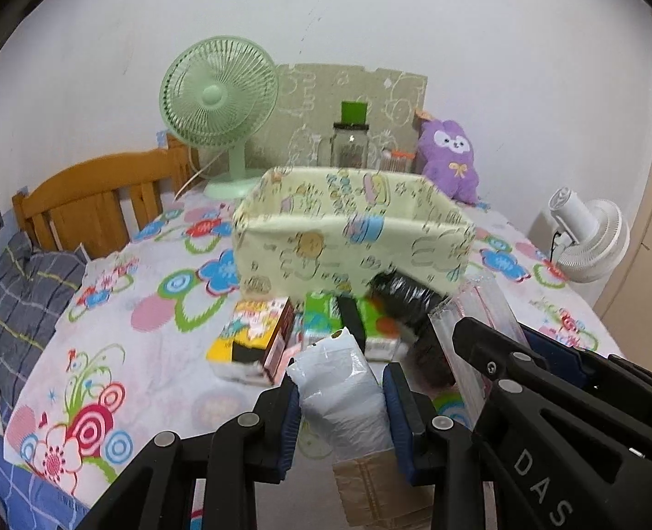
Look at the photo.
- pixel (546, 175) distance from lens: 65 centimeters
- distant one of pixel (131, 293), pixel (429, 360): Pixel (131, 293)
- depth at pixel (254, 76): 38 centimeters
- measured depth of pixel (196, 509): 11 centimeters
